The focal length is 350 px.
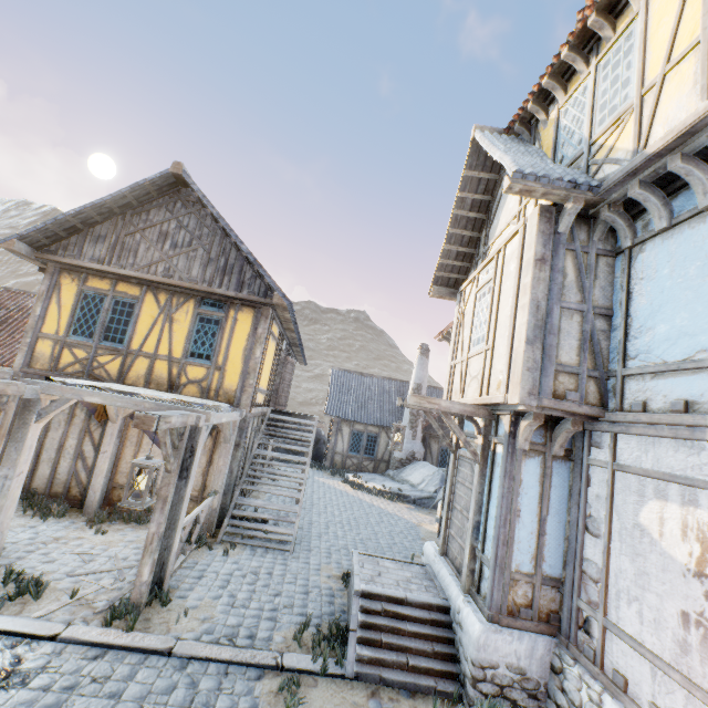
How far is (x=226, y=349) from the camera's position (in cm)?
950

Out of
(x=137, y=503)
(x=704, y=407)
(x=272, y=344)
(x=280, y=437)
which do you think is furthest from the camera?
(x=280, y=437)

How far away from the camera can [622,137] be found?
4.64 metres

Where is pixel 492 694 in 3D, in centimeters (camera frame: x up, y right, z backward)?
(-438, 179, -456)

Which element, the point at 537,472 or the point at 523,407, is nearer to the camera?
the point at 523,407

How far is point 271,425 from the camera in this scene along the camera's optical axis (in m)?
12.6

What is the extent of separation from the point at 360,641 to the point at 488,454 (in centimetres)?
339

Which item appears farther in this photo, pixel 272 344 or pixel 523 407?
pixel 272 344

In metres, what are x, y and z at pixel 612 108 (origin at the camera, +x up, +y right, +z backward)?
(3.42, 3.61, -4.95)

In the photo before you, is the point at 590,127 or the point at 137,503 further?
the point at 590,127

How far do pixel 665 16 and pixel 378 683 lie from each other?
30.2 ft

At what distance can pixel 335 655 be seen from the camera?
516cm

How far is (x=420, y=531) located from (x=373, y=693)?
772cm

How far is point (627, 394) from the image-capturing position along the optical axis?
177 inches

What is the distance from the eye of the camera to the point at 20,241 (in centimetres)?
863

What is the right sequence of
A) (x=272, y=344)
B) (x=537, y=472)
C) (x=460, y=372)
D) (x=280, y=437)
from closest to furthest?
(x=537, y=472) → (x=460, y=372) → (x=272, y=344) → (x=280, y=437)

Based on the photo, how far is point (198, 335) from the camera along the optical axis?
9508mm

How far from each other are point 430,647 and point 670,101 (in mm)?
7592

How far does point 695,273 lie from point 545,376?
1898 millimetres

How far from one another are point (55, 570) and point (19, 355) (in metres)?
5.86

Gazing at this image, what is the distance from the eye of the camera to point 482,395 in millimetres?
6176

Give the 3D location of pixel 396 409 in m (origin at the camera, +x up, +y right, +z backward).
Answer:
(-3.40, 2.59, -21.52)

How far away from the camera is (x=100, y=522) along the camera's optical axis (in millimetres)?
7992
